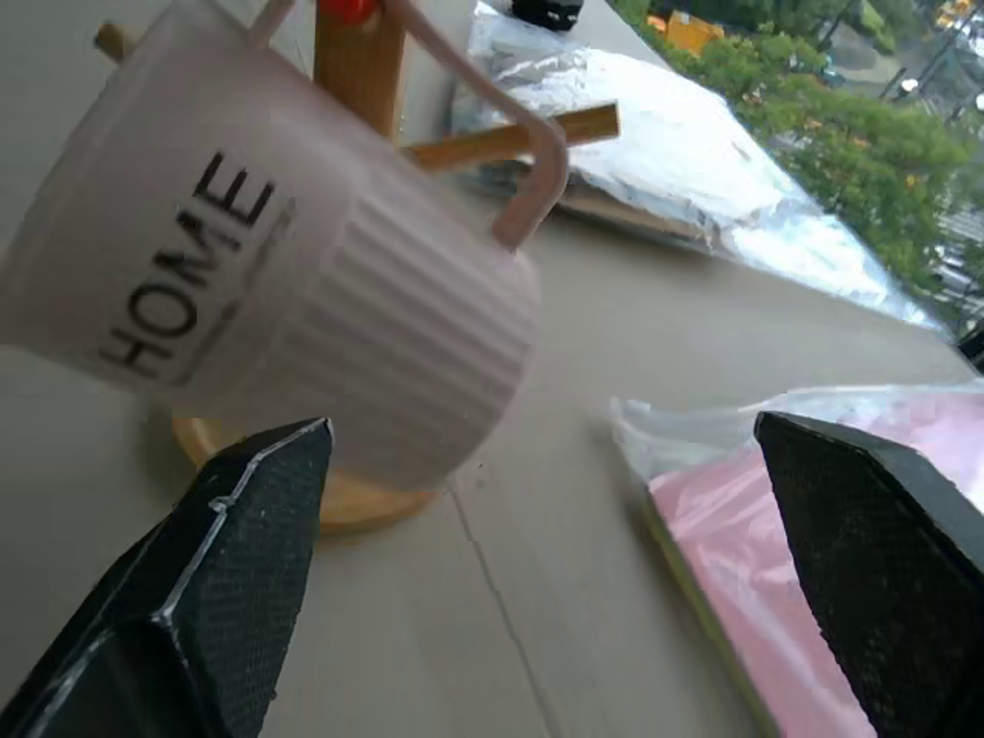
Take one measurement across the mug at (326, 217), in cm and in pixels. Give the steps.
Physical size ≈ 10.8 cm
Opposite edges: (76, 127), (539, 294)
Size in the image = √((539 − 76)² + (294 − 127)²) = 492 px
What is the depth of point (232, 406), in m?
0.136
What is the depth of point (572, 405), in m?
0.280
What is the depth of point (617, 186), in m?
0.371
